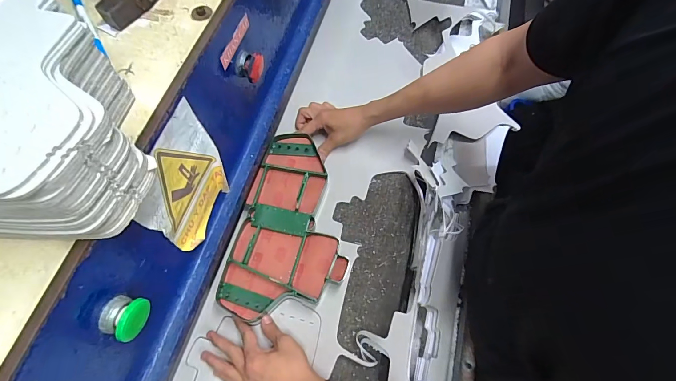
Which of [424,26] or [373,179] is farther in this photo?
[424,26]

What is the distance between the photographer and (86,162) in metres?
0.223

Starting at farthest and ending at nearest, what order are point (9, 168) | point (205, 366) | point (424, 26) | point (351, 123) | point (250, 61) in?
1. point (424, 26)
2. point (351, 123)
3. point (205, 366)
4. point (250, 61)
5. point (9, 168)

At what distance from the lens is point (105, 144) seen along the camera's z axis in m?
0.232

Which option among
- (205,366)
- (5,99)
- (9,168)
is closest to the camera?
(9,168)

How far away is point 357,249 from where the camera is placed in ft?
1.894

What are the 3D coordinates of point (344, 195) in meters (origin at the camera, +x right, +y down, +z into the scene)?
(0.012, 0.008, 0.613)

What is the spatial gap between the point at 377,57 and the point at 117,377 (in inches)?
27.43

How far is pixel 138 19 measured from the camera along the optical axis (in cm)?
38.1

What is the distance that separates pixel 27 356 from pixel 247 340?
0.274 metres

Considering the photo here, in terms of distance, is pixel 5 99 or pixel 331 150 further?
pixel 331 150

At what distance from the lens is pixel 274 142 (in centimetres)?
61.9

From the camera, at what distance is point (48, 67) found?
24.1cm

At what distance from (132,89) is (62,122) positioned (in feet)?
0.481

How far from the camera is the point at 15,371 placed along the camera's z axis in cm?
23.5

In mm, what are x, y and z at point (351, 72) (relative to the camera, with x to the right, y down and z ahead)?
(29, -249, 714)

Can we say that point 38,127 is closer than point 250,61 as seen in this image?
Yes

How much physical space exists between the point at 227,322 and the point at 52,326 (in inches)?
11.48

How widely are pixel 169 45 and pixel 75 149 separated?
0.203 m

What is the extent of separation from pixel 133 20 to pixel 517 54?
0.453 meters

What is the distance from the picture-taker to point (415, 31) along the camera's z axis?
2.531 ft

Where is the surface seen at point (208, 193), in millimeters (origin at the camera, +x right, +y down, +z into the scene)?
(-173, 4, 450)

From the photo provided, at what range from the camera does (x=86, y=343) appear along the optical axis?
0.985ft
